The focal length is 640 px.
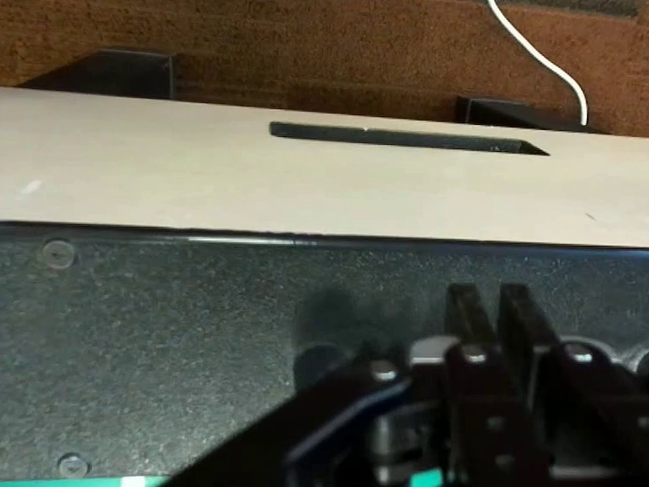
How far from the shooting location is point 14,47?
1001mm

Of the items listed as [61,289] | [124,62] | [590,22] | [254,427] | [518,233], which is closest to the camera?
[254,427]

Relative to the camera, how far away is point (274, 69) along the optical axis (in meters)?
1.051

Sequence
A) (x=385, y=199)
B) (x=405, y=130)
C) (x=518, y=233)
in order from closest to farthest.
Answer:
(x=518, y=233), (x=385, y=199), (x=405, y=130)

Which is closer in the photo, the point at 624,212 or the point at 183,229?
the point at 183,229

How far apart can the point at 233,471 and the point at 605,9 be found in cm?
118.1

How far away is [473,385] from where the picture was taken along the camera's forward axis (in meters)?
0.114

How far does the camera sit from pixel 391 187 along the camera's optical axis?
1.087ft

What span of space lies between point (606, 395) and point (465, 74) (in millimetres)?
1047

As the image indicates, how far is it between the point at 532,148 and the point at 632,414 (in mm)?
412

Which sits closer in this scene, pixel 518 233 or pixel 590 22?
pixel 518 233

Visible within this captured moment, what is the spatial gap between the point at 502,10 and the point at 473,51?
0.268 feet

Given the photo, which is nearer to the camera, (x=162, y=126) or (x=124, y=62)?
(x=162, y=126)

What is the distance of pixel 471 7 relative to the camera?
104.2cm

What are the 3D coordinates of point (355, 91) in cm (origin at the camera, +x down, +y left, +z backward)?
(-25.5, -5.3, -107.8)

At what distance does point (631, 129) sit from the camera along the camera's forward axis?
1164 millimetres

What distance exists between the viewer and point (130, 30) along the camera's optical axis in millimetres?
1006

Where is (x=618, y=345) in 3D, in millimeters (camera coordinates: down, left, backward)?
(48, -137, -289)

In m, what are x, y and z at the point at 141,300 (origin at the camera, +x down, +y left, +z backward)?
(0.022, 0.070, -0.253)

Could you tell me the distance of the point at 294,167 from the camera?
0.353 metres

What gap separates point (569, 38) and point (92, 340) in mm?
1051

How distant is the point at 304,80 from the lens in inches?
41.79

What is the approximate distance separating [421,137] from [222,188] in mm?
219
